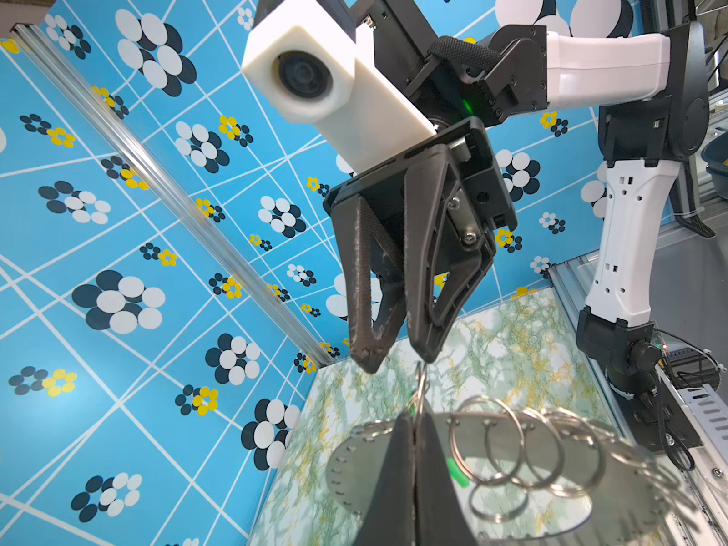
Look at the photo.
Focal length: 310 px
The spot at x=222, y=371 is at a depth of 0.772 m.
A straight line from the spot at x=556, y=211 to the spot at x=630, y=97 would be 0.413 m long.
Measured in 3D, the distance from the spot at x=297, y=114 to the spot at x=222, y=371 is 0.760 m.
The segment joining the spot at x=212, y=224 and the spot at x=412, y=407 has a length of 0.852 m.
The range from the camera to the spot at x=212, y=224 is 0.835 m.
The range offset of the spot at x=630, y=97 beyond the spot at x=297, y=114 is 0.139 m.
The camera sees the spot at x=556, y=211 at a depth of 0.636 m.
In terms of distance to the camera, between the spot at x=438, y=70 and the spot at x=412, y=407 the larger belongs to the spot at x=438, y=70.
